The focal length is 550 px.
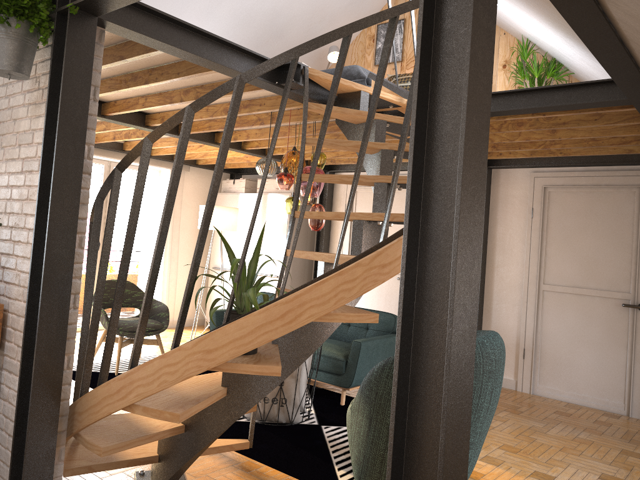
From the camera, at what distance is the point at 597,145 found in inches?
184

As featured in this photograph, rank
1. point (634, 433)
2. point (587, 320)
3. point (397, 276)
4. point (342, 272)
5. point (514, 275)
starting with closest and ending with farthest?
point (342, 272), point (634, 433), point (587, 320), point (514, 275), point (397, 276)

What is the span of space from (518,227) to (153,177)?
4772mm

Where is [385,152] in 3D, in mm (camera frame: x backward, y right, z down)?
(-3342, 398, -384)

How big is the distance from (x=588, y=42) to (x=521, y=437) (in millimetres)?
3143

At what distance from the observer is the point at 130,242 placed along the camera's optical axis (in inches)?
98.2

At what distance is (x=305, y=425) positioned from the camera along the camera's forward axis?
4182mm

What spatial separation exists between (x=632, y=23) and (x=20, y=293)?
294cm

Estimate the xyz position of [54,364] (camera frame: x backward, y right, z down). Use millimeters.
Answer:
(-2444, -1174, 654)

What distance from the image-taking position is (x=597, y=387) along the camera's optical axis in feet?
17.5

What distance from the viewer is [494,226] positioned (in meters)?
6.12

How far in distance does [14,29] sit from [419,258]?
2249 mm

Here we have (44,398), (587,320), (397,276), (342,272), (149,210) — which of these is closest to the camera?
(342,272)

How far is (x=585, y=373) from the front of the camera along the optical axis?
5409mm

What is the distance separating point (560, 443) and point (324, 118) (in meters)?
3.39

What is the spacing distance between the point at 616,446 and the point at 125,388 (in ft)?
12.5

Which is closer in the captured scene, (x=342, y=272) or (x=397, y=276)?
(x=342, y=272)

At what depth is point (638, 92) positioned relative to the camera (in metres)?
3.04

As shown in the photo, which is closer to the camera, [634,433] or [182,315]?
[182,315]

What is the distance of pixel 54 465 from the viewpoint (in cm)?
246

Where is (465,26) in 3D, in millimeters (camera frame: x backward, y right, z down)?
(-1294, 340, -444)

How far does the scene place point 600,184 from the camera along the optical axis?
545 centimetres

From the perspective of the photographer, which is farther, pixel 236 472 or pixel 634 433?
pixel 634 433
